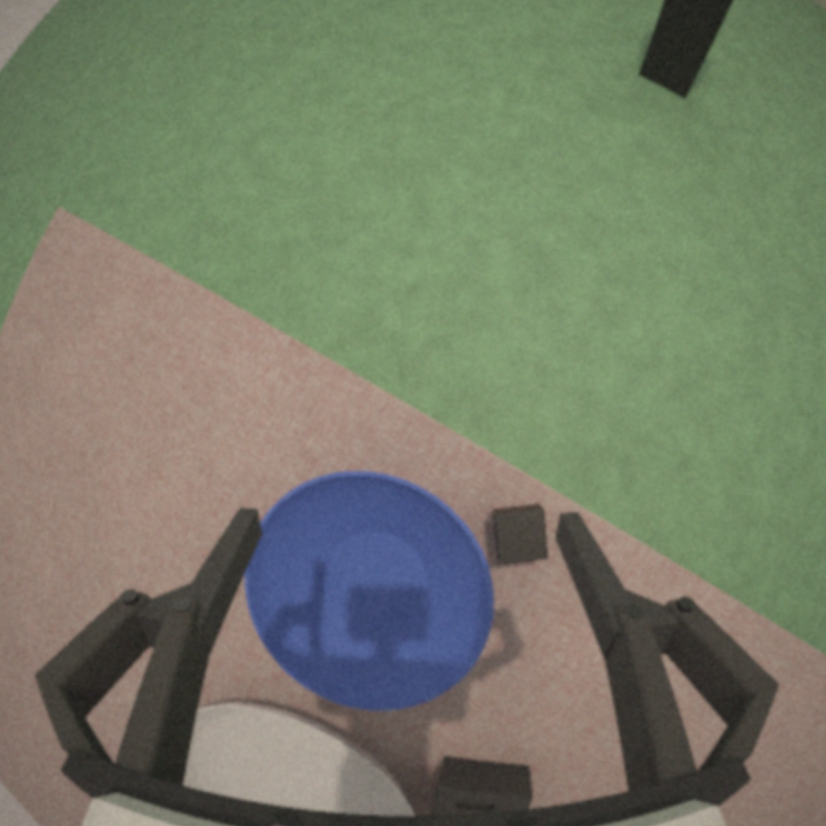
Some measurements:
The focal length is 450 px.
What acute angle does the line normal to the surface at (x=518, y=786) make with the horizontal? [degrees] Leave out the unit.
1
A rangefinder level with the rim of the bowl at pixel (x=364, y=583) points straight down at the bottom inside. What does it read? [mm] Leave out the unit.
40
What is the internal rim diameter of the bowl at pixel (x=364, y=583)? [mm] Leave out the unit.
151
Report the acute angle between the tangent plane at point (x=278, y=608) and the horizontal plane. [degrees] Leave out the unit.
47
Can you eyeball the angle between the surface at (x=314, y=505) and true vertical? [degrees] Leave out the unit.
44
